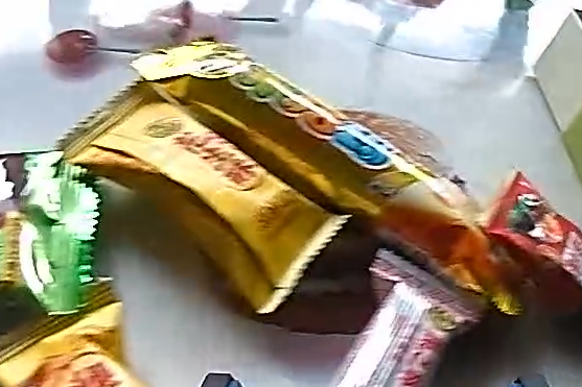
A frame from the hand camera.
Query: If the orange-yellow packet at (300, 138) and the yellow packet at (56, 368) were packed in a box in reverse order from how the photo shows them, which side would the orange-yellow packet at (300, 138) be on, left or right?
[A] right
[B] left
Result: [B] left
Query: From the viewpoint of someone facing the lens, which side is the orange-yellow packet at (300, 138) on when compared to the yellow packet at (56, 368), left or right?
[A] left
[B] right
Result: [A] left
